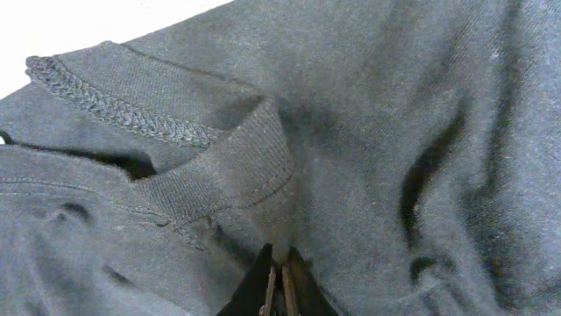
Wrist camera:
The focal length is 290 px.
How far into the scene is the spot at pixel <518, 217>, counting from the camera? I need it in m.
about 0.090 m
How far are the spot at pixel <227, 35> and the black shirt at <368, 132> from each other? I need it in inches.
about 2.5 in
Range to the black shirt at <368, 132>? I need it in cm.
about 10.0 cm
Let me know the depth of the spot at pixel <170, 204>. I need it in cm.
about 11.9 cm
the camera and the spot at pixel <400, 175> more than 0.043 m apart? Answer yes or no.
yes
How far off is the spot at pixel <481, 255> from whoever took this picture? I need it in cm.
about 10.0 cm
